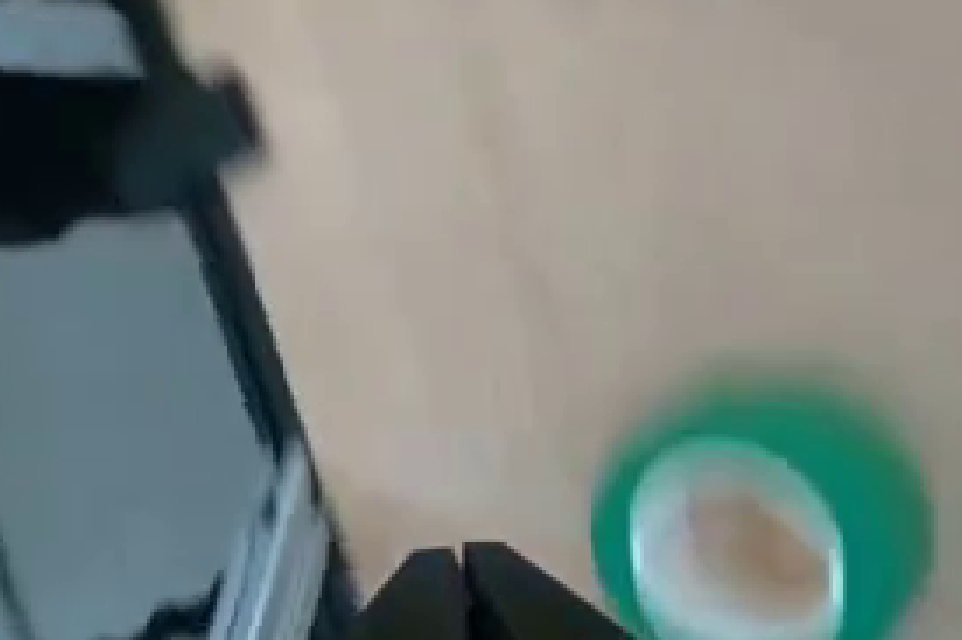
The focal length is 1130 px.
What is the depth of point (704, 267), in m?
0.234
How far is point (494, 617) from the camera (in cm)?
8.6
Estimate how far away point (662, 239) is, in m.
0.238
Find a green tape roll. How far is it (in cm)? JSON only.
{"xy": [764, 498], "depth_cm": 21.5}
